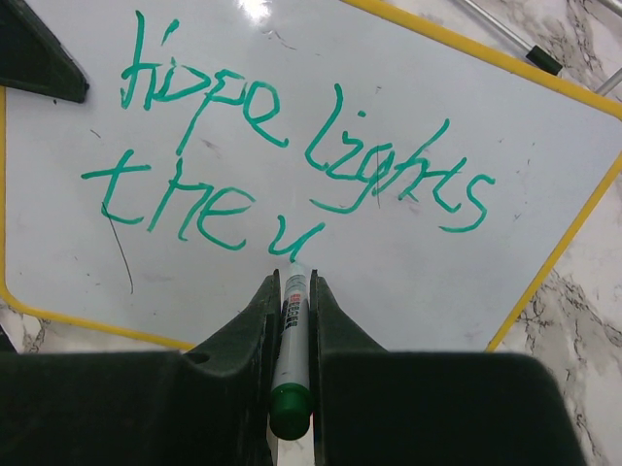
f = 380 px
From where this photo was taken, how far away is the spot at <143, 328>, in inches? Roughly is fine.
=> 9in
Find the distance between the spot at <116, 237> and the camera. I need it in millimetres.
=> 196mm
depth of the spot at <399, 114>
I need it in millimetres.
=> 178mm
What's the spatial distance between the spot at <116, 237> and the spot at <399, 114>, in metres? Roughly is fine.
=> 0.15m
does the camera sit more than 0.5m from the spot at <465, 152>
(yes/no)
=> no
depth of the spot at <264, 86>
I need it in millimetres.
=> 169mm
